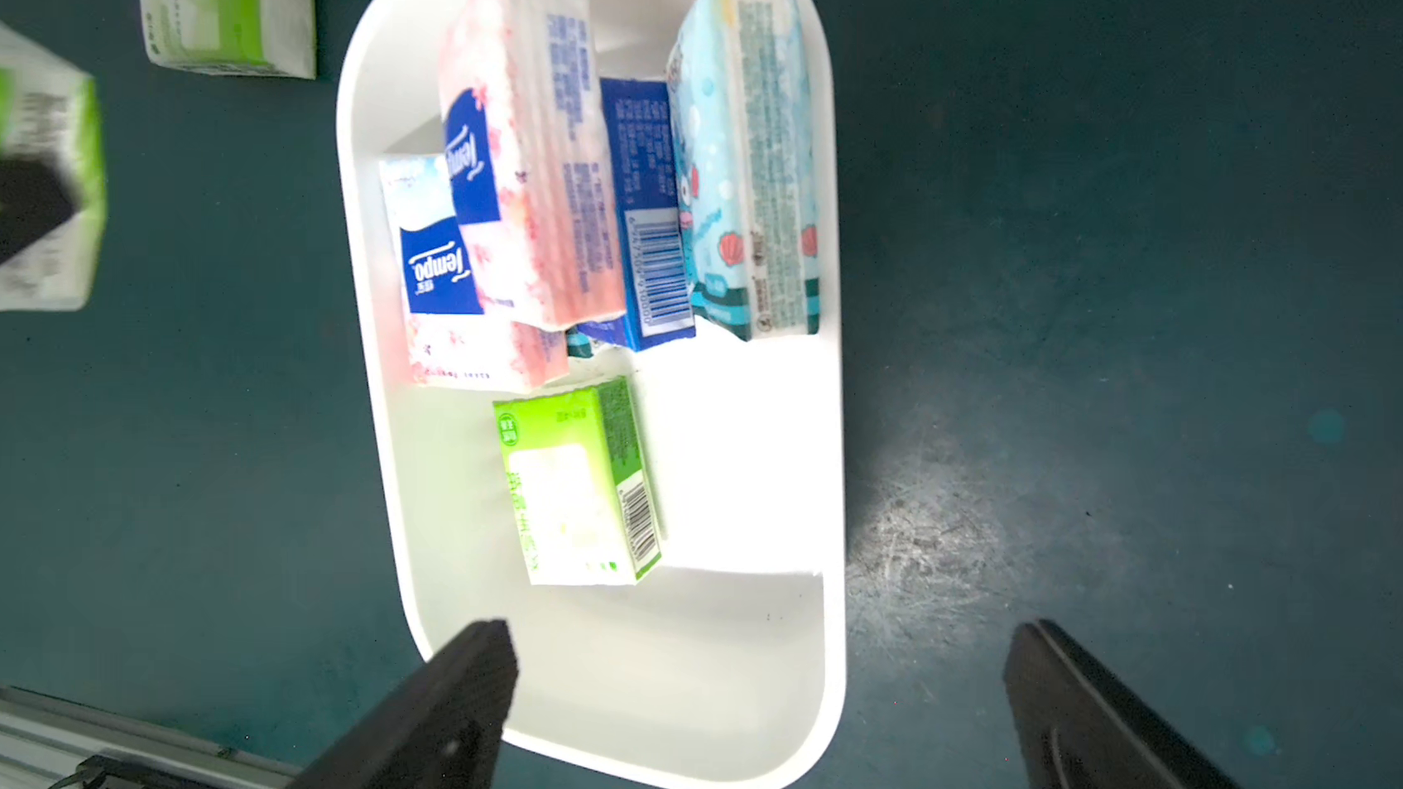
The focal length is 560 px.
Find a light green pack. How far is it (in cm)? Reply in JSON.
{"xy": [568, 435], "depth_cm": 21.5}
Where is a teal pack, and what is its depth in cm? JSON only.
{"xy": [739, 63], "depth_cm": 12.6}
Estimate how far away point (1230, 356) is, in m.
0.177
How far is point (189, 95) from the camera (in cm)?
30.1
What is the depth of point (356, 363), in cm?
29.1
